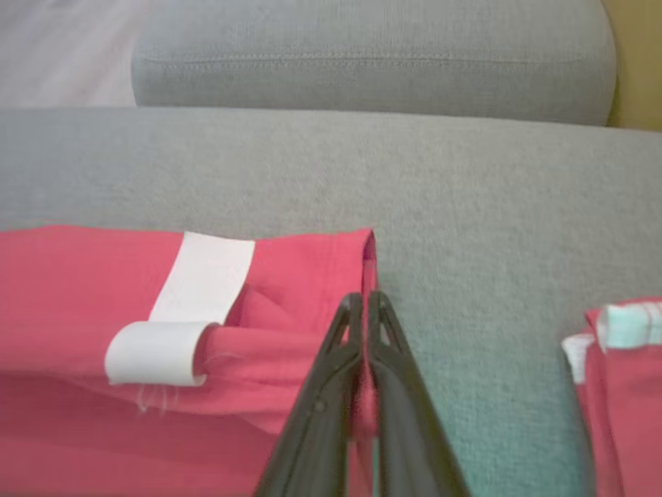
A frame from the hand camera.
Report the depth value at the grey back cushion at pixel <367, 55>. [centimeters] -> The depth is 35.1 centimeters.
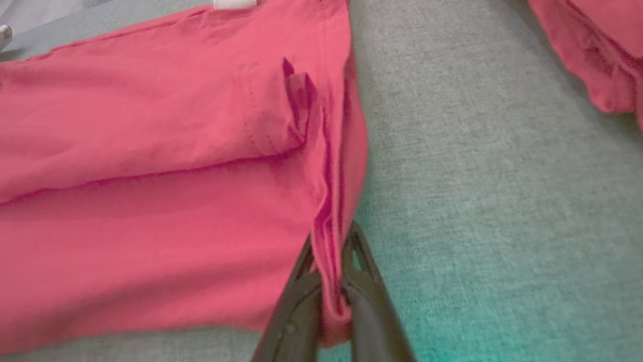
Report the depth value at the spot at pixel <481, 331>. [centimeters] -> The depth is 9.2 centimeters.
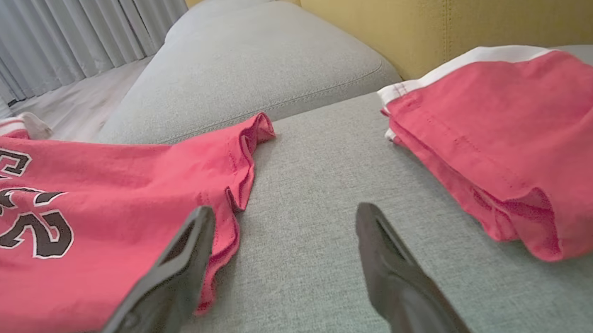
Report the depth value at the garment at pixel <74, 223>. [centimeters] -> The depth is 23.4 centimeters.
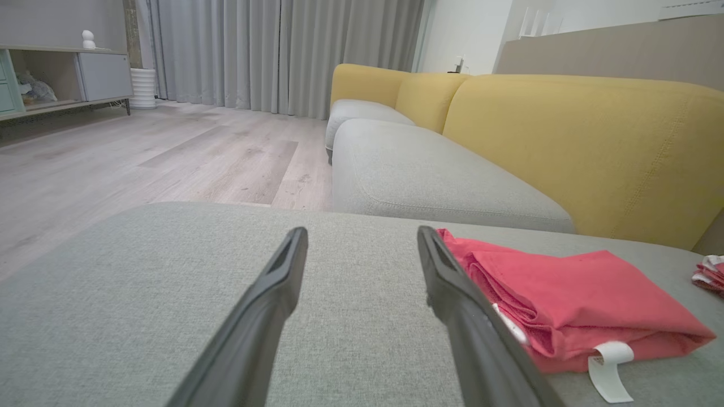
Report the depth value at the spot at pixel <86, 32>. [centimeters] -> The depth is 191.4 centimeters.
